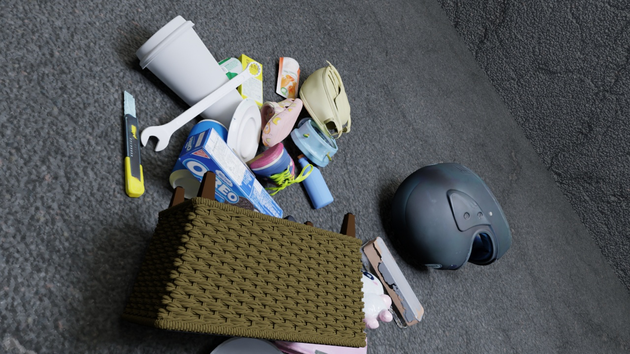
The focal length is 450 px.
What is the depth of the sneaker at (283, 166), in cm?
89.2
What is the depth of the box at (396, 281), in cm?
108.3
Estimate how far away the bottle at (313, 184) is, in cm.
105.2
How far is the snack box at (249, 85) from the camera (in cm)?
107.0
